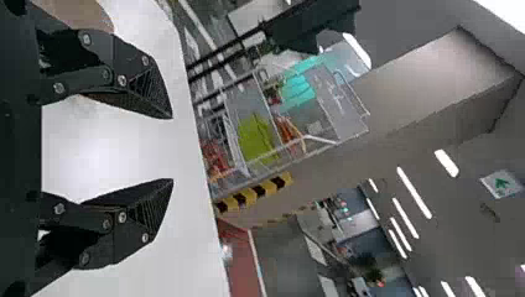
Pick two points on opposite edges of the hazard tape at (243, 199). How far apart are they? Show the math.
True span ≈ 74.6 cm
Opposite edges: (219, 211), (290, 175)
Apparent span = √((290 − 219)² + (211 − 175)²) = 80 px
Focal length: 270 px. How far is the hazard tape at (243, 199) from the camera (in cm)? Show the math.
Depth = focal length × true span / apparent span = 270 × 74.6 / 80 = 251.8 cm
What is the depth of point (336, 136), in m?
2.351
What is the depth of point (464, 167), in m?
3.402
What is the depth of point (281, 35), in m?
2.186
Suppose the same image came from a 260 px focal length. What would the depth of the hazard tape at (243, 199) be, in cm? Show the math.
Depth = focal length × true span / apparent span = 260 × 74.6 / 80 = 242.4 cm
